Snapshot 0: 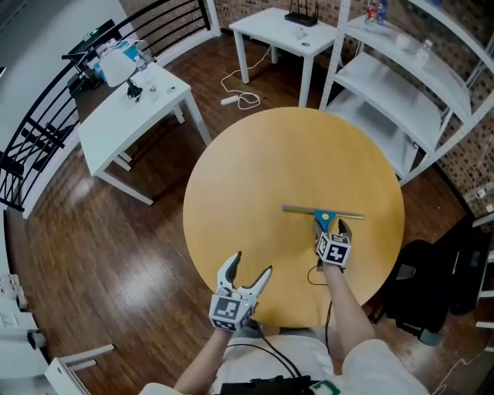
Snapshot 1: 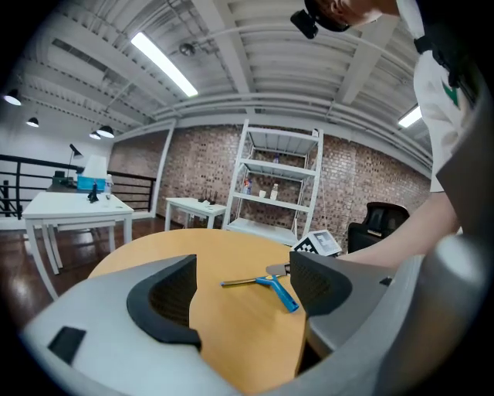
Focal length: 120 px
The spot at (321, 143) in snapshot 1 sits 3.9 ft from the camera.
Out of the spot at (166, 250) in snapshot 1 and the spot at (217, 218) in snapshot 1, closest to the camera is the spot at (166, 250) in snapshot 1.
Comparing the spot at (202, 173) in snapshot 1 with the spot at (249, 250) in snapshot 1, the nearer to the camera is the spot at (249, 250) in snapshot 1.
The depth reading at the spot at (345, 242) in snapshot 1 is 5.4 ft.
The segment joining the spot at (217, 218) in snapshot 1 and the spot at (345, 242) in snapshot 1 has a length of 7.9 ft.
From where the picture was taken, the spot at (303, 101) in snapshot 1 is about 5.4 ft away.
